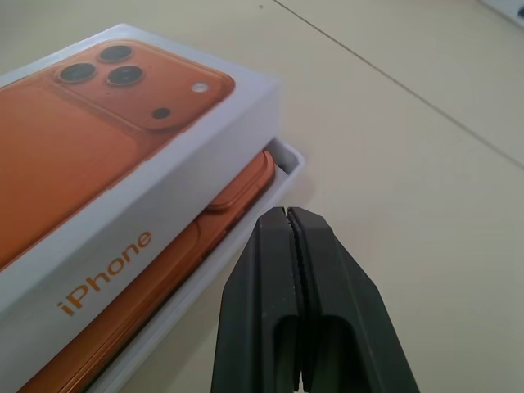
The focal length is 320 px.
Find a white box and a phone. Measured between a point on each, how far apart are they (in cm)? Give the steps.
White box: at (146, 209), depth ≈ 9.9 cm
Phone: at (71, 370), depth ≈ 9.2 cm
Difference in the image plane ≈ 5.0 cm
Depth difference = 9.9 − 9.2 = 0.7 cm
Total distance = √(difference in the image plane² + depth difference²) = √(5.0² + 0.7²) = 5.0 cm
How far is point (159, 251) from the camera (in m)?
0.112
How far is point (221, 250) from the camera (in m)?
0.131
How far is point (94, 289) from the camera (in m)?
0.093
